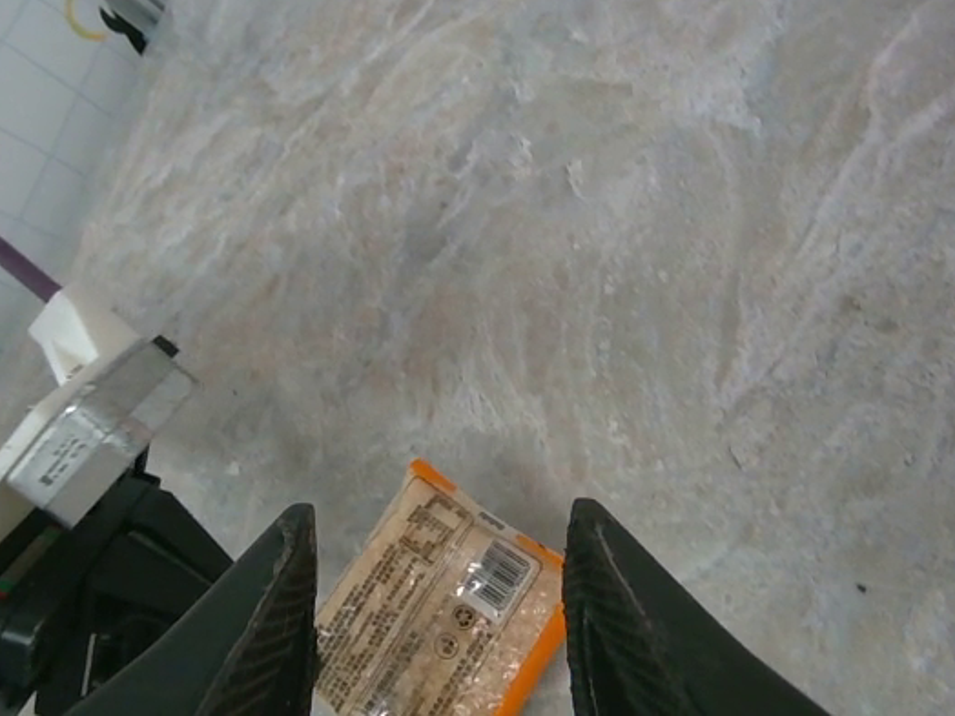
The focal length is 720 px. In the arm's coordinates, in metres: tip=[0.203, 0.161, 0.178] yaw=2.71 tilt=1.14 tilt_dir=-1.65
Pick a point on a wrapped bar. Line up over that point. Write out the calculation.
Wrapped bar: pixel (449, 607)
Where the gripper would land: (787, 642)
Gap right in the picture ≈ -0.094 m
Gap up in the picture ≈ 0.014 m
Picture right, in the arm's axes = (cos(yaw), sin(yaw)) = (cos(2.71), sin(2.71)) = (-0.908, 0.418)
Picture up, in the arm's axes = (-sin(yaw), cos(yaw)) = (-0.418, -0.908)
Move = gap right × picture right + gap up × picture up = -0.094 × (-0.908, 0.418) + 0.014 × (-0.418, -0.908) = (0.080, -0.052) m
Target = tip + move = (0.203, 0.161) + (0.080, -0.052) = (0.283, 0.109) m
Distance to move = √(0.080² + (-0.052)²) = 0.095 m
Lined up before moving (within 0.02 m)? 0.095 ≥ 0.02, so no
